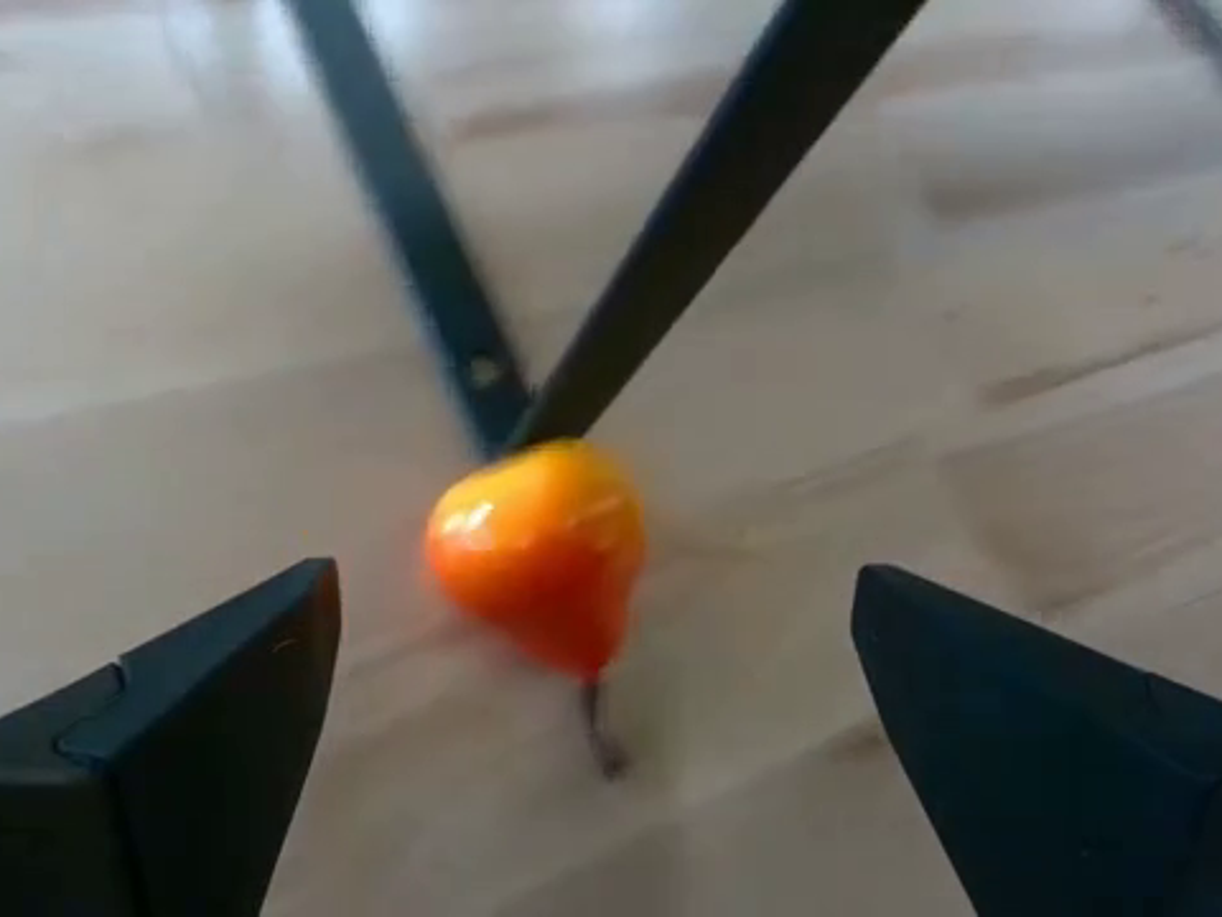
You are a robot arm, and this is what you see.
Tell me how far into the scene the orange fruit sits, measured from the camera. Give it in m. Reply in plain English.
The z-distance from the camera to the orange fruit is 0.112m.
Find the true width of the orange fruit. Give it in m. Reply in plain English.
Side to side, the width of the orange fruit is about 0.029m.
